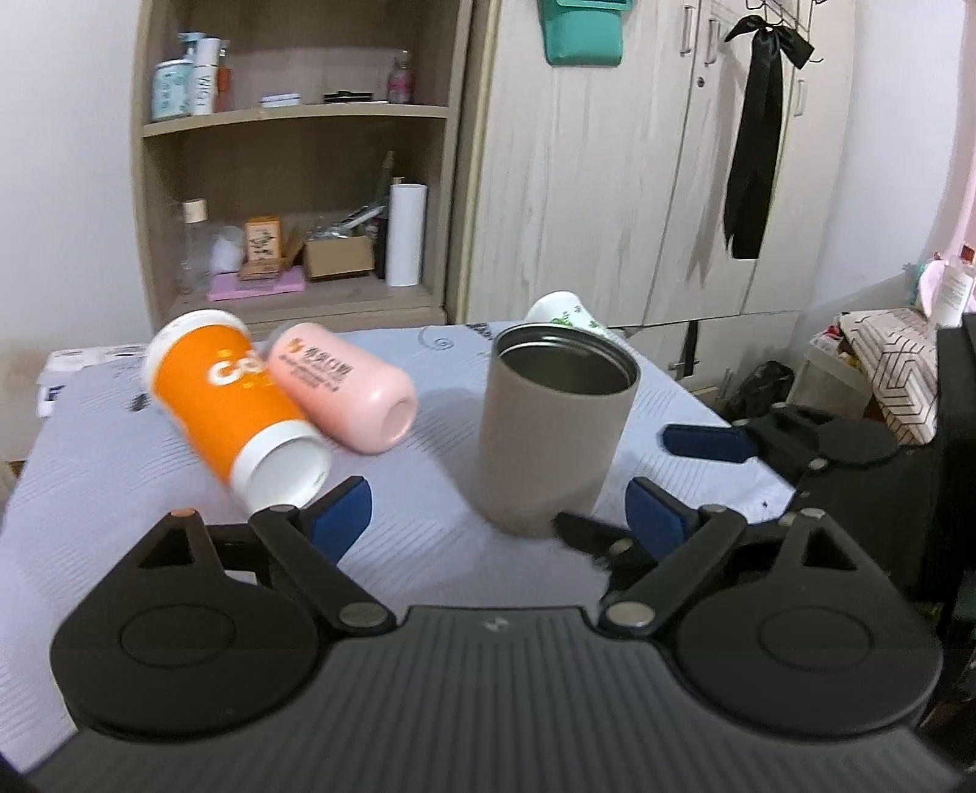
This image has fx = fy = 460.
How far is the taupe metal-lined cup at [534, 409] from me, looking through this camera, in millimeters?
About 197 mm
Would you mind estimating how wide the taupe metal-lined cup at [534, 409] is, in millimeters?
About 68 mm
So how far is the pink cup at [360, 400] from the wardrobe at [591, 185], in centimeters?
About 56.3 cm
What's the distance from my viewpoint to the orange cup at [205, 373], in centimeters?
About 22.3 cm
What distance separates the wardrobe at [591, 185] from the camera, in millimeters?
About 664 mm
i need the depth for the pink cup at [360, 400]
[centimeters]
About 25.8 cm
